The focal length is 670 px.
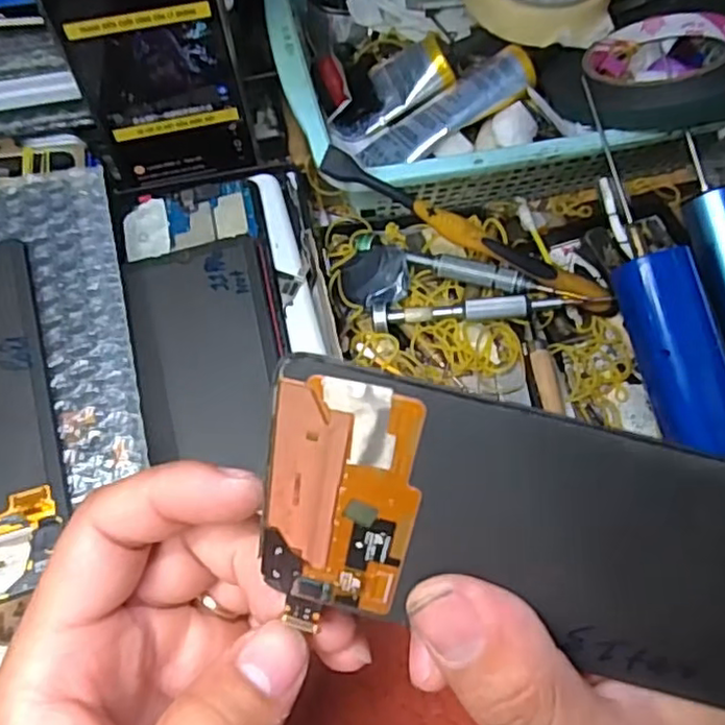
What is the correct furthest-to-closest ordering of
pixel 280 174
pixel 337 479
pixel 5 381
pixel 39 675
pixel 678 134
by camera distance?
pixel 280 174 > pixel 678 134 > pixel 5 381 > pixel 39 675 > pixel 337 479

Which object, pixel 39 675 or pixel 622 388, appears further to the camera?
pixel 622 388

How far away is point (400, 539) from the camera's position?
145 mm

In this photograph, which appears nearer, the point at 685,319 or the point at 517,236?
the point at 685,319

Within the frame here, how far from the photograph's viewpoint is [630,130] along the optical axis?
32.5 cm

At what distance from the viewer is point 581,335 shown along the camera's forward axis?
0.353 metres

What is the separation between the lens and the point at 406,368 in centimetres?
34.4

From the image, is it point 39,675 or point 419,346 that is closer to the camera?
point 39,675

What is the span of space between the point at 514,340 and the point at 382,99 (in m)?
0.161

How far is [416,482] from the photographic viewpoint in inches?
5.27

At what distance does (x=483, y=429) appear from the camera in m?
0.122

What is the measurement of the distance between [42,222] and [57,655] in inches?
8.70

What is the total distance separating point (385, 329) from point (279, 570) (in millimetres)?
195

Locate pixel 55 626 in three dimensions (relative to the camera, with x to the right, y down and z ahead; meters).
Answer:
(-0.073, 0.063, 0.165)

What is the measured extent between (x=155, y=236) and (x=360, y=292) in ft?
0.353

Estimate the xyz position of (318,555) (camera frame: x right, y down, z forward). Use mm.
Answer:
(-10, 44, 152)

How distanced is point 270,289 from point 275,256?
0.81 inches

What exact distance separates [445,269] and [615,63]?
153 mm

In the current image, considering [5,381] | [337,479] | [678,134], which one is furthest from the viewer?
[678,134]

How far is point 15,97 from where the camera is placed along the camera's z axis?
34.6cm

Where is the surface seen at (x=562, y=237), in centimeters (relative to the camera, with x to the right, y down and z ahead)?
(11.6, -7.3, 37.8)

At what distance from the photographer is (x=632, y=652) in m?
0.149

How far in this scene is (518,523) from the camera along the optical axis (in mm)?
136
